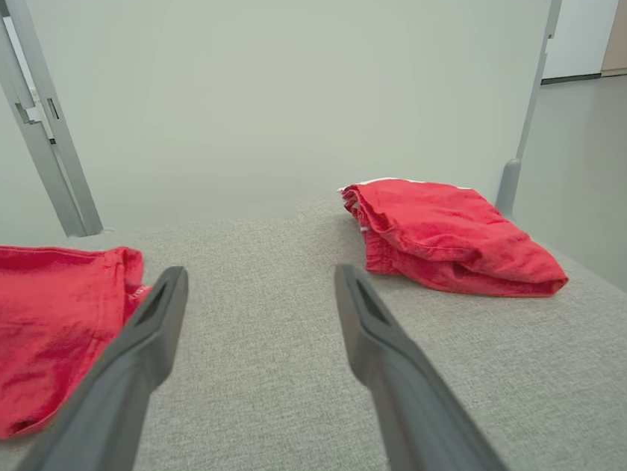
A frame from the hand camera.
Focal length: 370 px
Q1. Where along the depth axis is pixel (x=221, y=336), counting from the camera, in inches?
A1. 10.2 in

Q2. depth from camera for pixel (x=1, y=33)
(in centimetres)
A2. 51.1 cm

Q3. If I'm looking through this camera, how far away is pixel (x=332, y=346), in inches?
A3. 10.1 in

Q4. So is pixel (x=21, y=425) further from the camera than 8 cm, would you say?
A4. yes

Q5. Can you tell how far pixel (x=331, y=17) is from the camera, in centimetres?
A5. 67.9 cm

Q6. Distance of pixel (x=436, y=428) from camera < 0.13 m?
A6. yes

